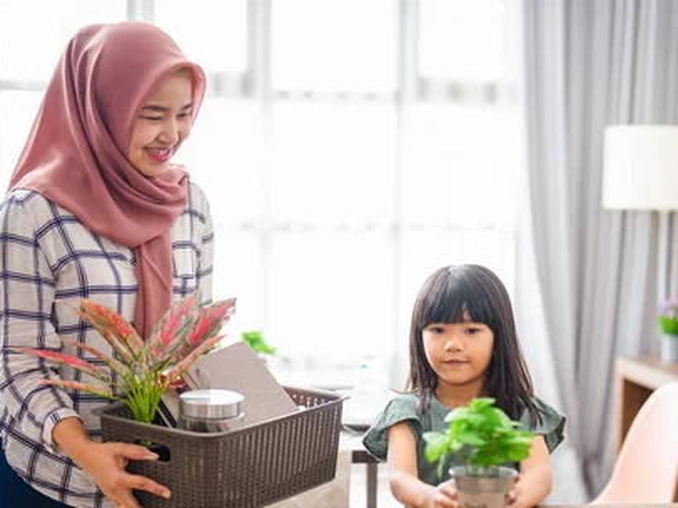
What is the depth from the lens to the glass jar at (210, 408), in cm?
150.2
